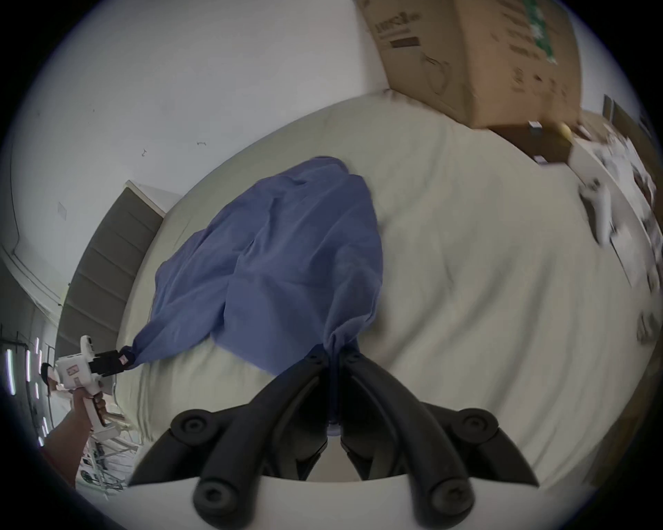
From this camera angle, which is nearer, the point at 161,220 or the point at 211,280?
the point at 211,280

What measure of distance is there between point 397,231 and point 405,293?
0.259ft

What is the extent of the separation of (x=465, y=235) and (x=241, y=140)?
996 mm

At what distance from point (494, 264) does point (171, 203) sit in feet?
4.883

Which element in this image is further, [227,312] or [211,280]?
[211,280]

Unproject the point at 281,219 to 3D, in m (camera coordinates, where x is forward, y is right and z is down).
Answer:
(0.288, -0.075, -0.070)

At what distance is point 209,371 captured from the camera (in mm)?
220

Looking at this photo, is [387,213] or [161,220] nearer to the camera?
[387,213]

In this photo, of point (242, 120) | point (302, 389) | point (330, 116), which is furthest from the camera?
point (242, 120)

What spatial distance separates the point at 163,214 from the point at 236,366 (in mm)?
1340

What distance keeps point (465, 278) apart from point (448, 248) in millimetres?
38

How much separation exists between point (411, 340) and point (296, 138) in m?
0.632

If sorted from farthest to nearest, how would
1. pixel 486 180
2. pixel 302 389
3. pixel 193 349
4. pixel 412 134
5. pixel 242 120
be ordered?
pixel 242 120 > pixel 412 134 > pixel 193 349 > pixel 486 180 > pixel 302 389

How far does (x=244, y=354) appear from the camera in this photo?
20.9 centimetres

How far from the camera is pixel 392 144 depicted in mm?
324

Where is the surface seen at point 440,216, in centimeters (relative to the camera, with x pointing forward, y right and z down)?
(21.0, 13.2, -6.0)

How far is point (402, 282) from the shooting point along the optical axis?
0.190 meters

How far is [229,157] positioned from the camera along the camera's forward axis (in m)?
0.819

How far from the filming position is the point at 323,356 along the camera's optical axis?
9.1 cm

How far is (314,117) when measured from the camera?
620mm

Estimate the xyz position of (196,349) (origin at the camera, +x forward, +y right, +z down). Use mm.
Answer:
(252, -220, 138)

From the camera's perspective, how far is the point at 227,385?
0.199m

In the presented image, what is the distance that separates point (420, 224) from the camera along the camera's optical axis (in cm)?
21.5
